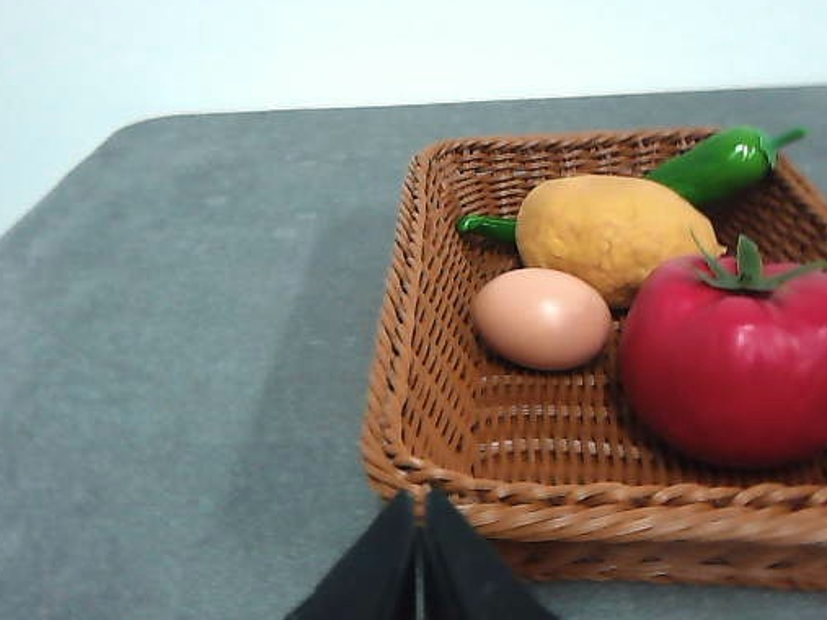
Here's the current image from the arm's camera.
Does the tomato lie left or right of the jaws? Answer: right
How far should the hand move laterally to line up with the egg, in inches? Round it. Answer: right: 2
Please find the distance between the basket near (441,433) and the gripper's fingertips. Answer in inches. Round it. Number only. Answer: 6
What's the remaining forward stroke to the egg, in inches? Round it. Number only. Answer: 7
